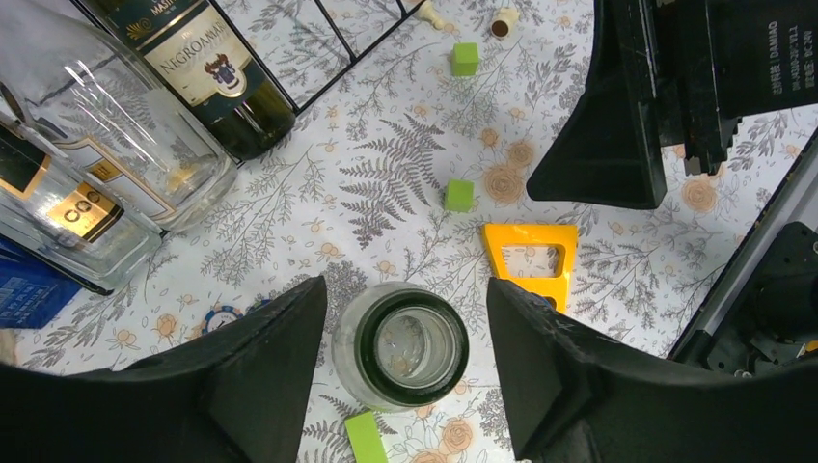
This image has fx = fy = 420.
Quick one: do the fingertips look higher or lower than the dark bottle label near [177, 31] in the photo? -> lower
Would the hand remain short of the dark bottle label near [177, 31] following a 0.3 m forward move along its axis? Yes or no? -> no
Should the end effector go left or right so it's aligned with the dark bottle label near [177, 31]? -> left
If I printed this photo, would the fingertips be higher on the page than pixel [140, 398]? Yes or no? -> yes
